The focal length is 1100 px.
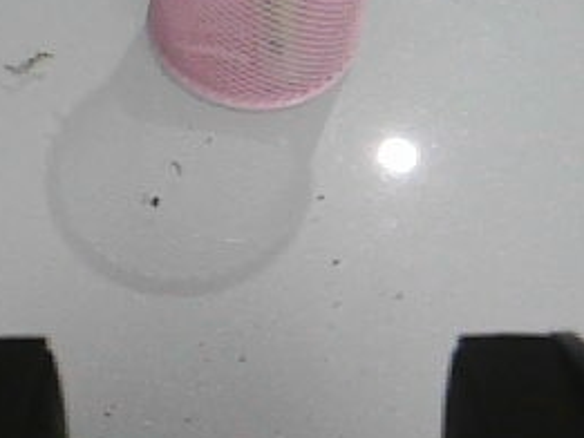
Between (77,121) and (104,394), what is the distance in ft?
0.330

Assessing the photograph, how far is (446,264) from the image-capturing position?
376mm

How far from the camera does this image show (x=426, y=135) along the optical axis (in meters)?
0.399

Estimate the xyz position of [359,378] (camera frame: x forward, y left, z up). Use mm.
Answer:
(354, -21, -50)

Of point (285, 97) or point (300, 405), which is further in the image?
point (285, 97)

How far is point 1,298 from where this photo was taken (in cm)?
35.5

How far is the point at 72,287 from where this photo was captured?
35.9 centimetres

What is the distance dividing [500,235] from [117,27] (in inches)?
6.27

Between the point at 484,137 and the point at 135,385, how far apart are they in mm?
153

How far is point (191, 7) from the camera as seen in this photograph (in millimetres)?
357

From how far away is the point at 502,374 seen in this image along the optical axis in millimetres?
108

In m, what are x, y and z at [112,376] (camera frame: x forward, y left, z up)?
(0.347, 0.056, -0.049)

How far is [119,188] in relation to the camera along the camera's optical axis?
377 millimetres

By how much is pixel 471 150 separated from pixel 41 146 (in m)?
0.153

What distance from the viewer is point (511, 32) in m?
0.424

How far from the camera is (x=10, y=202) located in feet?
1.218

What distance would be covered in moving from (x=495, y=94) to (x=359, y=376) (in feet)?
0.403

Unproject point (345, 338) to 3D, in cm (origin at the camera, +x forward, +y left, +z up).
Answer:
(36.0, -1.7, -3.8)

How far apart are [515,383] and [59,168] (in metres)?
0.293
